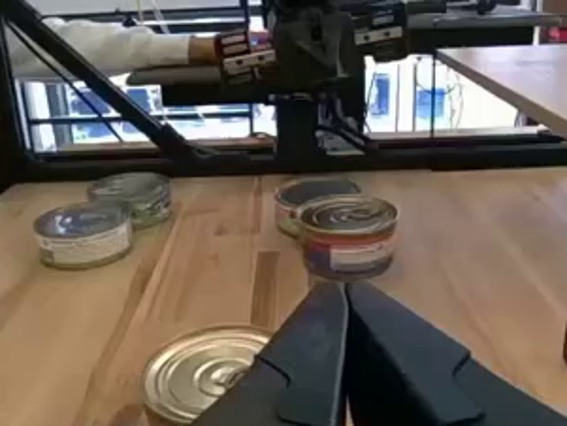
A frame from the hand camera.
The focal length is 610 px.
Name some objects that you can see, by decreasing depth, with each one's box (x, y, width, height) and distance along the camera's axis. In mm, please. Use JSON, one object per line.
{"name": "tin can", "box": [89, 173, 82, 57], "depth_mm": 617}
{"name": "tin can", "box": [275, 177, 87, 61], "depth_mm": 610}
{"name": "tin can", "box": [34, 202, 98, 68], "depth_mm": 528}
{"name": "tin can", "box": [298, 194, 99, 87], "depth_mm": 485}
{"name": "tin can", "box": [143, 326, 126, 100], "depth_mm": 321}

